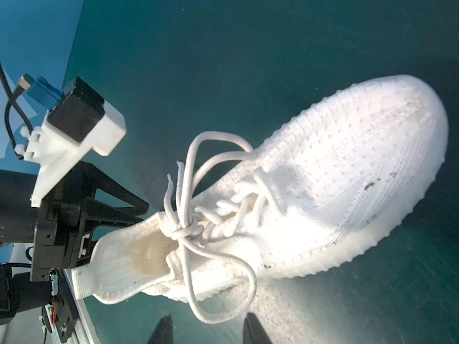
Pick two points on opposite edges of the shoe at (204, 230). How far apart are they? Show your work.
Real span ≈ 24.5 cm
Edge pixels: (75, 293), (445, 114)
Span in pixels = √((445 − 75)² + (293 − 114)²) = 411 px
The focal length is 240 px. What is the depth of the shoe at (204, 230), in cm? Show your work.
Distance = focal length × real span ÷ span in pixels = 240 × 24.5 ÷ 411 = 14.3 cm
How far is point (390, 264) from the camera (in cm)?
14.0
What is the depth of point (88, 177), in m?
0.222
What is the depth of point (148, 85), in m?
0.303
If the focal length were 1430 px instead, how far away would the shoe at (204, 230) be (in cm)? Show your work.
Distance = focal length × real span ÷ span in pixels = 1430 × 24.5 ÷ 411 = 85.2 cm
